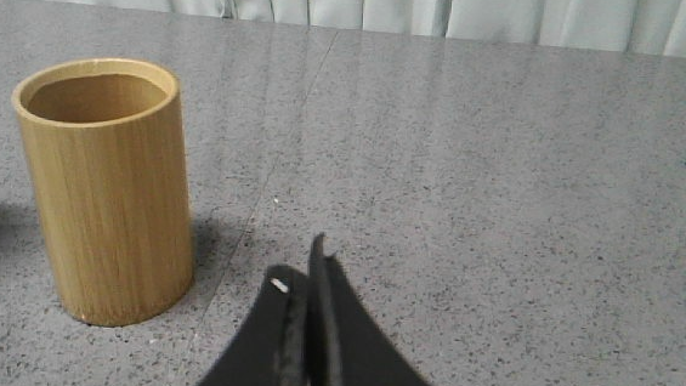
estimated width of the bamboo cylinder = 7.6 centimetres
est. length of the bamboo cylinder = 14.9 centimetres
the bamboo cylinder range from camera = 27.9 centimetres
